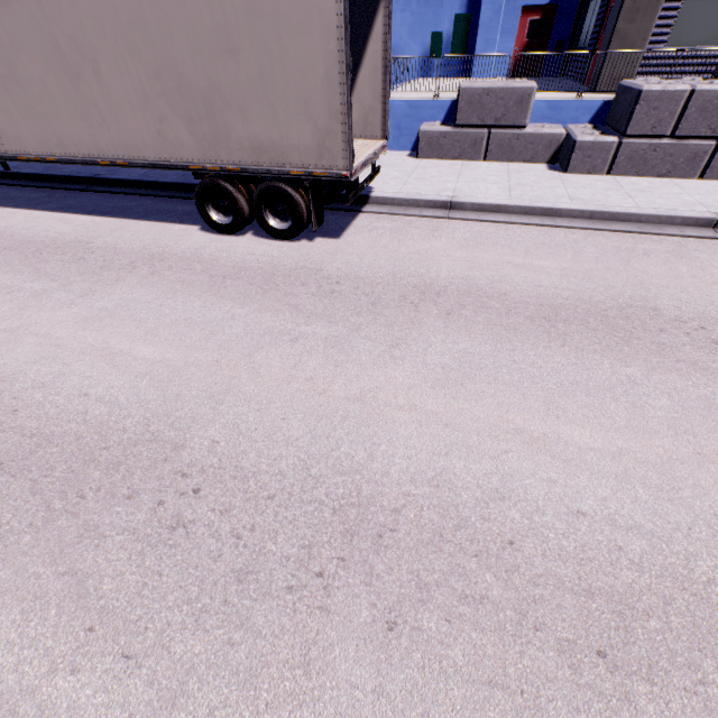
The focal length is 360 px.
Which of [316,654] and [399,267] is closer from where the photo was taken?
[316,654]

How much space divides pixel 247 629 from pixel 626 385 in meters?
4.24

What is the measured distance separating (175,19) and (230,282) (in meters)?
3.80

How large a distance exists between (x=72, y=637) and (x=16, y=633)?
1.27 feet

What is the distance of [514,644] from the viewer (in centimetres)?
224

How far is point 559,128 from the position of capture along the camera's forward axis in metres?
9.77

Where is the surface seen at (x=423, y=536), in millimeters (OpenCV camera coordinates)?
(494, 1363, 2752)

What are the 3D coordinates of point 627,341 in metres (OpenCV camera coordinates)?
(3.36, -0.22, 4.49)

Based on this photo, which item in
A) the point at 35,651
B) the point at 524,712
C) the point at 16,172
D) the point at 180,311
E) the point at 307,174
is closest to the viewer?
the point at 524,712

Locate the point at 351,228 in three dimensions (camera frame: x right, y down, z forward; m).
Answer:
(-0.15, -2.75, 7.56)

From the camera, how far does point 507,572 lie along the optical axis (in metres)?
2.55

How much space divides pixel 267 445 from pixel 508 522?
218 centimetres

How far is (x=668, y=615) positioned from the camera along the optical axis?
2.34m

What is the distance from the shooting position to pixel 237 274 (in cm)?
610

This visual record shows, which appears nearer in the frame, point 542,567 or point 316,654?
point 316,654

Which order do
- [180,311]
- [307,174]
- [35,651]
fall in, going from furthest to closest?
[307,174] → [180,311] → [35,651]

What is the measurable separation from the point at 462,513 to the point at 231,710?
1.93 m

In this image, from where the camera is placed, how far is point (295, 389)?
3.98m

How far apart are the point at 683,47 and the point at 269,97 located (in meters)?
12.1

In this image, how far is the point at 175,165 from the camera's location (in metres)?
6.68

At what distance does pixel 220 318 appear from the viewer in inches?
201

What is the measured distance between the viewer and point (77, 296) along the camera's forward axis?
565cm

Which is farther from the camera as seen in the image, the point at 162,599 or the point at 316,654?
the point at 162,599
